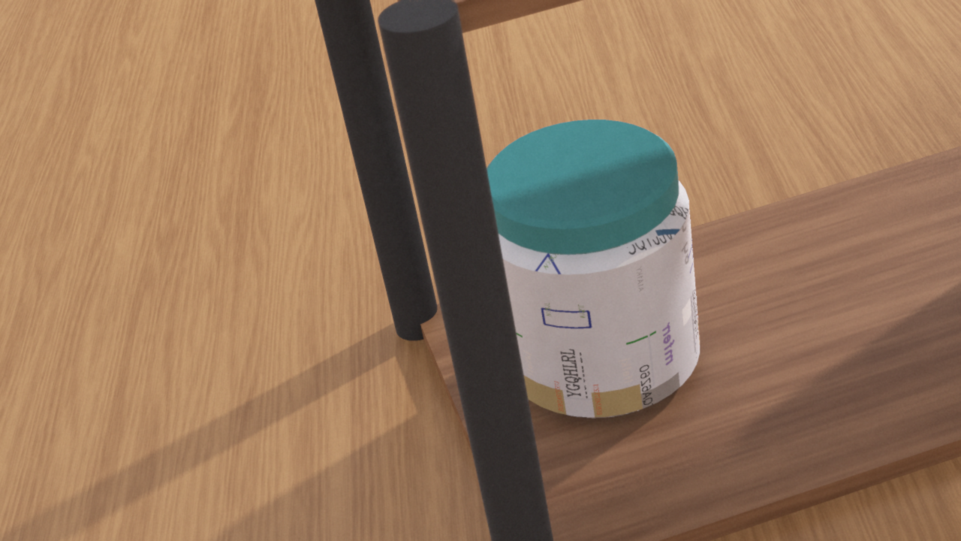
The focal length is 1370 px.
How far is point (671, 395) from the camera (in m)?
0.550
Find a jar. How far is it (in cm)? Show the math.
Position in the image: (597, 266)
Edges: (576, 120), (628, 413)
Size in pixels = √((628 − 576)² + (413 − 120)²) = 298 px
Real size ≈ 11.7 cm
Depth = focal length × real size ÷ size in pixels = 1370 × 11.7 ÷ 298 = 53.8 cm
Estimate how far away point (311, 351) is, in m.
0.624
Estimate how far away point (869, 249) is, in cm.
60.6
